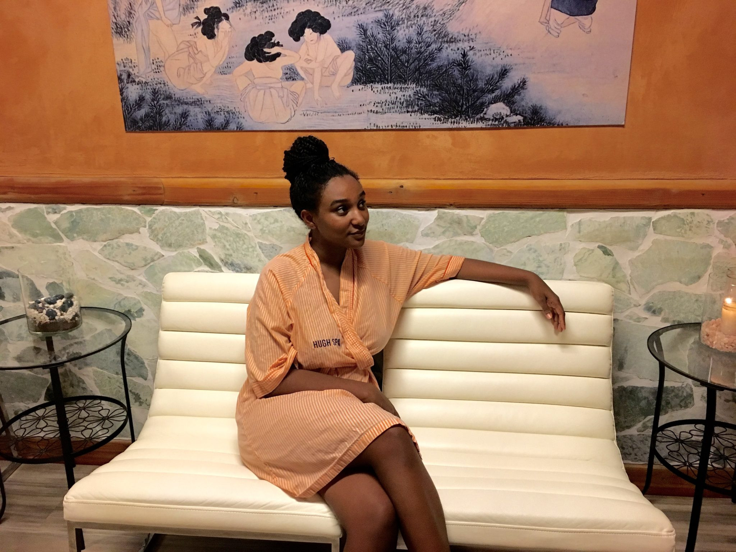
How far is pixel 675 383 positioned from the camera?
2027mm

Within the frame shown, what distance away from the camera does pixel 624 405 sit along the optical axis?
81.7 inches

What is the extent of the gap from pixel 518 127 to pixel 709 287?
2.98 feet

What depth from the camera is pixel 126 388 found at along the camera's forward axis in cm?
211

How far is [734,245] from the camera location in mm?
1878

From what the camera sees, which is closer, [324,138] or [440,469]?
[440,469]

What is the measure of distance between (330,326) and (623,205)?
3.73ft

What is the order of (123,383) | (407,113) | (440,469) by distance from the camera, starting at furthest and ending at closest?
(123,383), (407,113), (440,469)

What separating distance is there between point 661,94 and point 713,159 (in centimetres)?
30

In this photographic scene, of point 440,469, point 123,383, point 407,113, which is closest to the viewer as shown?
point 440,469

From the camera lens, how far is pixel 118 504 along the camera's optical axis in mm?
1448

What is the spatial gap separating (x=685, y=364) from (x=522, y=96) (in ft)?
3.36

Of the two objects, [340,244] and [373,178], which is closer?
[340,244]

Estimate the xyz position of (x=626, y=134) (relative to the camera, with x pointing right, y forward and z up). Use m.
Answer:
(0.90, 1.82, 0.49)

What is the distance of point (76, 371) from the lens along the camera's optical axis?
228 centimetres

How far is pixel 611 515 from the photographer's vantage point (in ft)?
4.42

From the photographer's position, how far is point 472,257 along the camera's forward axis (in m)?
2.00

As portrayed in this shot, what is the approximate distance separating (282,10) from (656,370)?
192cm

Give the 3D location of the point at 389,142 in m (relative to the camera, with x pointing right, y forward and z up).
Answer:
(0.08, 1.91, 0.49)

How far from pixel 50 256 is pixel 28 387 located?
24.5 inches

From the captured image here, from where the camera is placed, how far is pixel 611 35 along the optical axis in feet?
5.70

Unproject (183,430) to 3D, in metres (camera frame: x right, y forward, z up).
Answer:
(-0.64, 1.81, -0.54)
